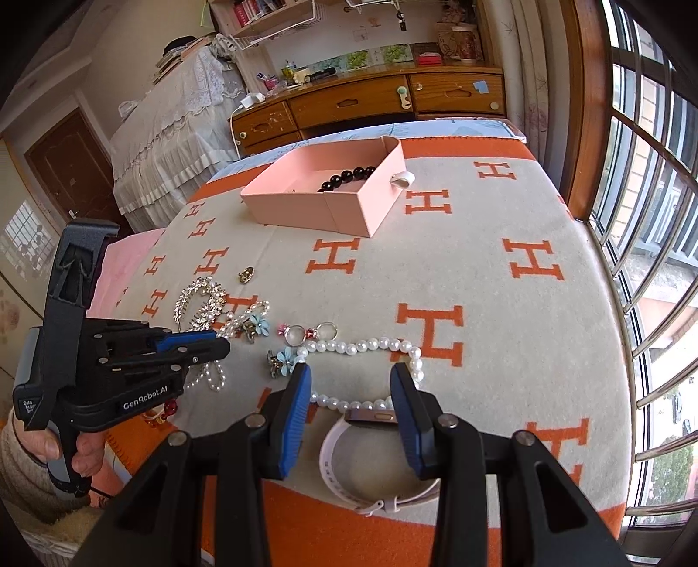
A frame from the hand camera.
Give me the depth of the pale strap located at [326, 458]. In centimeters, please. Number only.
13.1
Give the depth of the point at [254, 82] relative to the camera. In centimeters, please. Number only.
100.4
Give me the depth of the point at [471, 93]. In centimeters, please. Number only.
63.6
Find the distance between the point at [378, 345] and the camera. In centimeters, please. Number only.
17.2
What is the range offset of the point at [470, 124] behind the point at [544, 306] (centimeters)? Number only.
21.3
